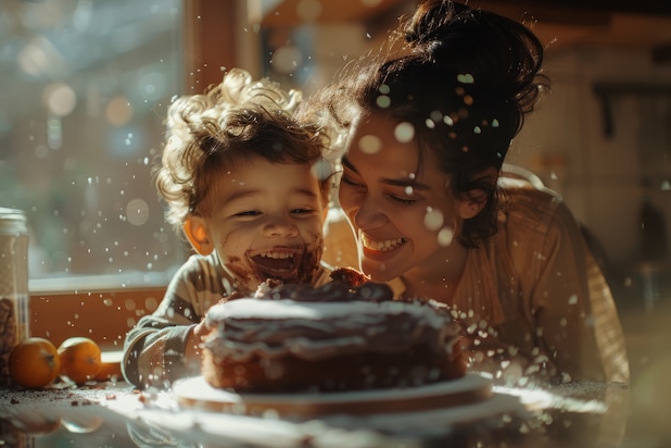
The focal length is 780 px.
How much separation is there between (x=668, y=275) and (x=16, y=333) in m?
1.33

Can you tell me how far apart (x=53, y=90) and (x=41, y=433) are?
35.4 inches

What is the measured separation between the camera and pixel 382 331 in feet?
1.77

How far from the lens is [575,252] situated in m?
1.09

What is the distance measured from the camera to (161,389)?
0.72 m

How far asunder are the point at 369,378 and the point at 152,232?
805 millimetres

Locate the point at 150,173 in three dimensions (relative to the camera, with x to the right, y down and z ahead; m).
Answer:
(-0.29, -0.08, 1.20)

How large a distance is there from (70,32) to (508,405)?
1072 millimetres

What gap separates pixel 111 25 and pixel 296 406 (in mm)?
1004

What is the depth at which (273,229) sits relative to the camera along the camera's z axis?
854 mm

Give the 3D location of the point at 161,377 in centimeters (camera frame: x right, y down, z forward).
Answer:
(-17, 15, 75)

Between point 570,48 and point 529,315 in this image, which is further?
point 570,48

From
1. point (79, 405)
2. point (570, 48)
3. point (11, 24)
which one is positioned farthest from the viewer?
point (570, 48)

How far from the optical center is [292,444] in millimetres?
463

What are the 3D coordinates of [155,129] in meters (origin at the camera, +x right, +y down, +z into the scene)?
(-0.29, -0.15, 1.24)

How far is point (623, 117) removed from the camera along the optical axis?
1.74 metres

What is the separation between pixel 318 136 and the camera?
3.07 feet

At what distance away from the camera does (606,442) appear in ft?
1.59

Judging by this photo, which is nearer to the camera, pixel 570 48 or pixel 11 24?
pixel 11 24

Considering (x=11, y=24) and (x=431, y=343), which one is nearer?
(x=431, y=343)

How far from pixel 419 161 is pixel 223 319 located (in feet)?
1.25

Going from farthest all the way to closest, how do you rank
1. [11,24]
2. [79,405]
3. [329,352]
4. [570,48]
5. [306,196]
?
[570,48], [11,24], [306,196], [79,405], [329,352]

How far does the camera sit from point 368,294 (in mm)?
598
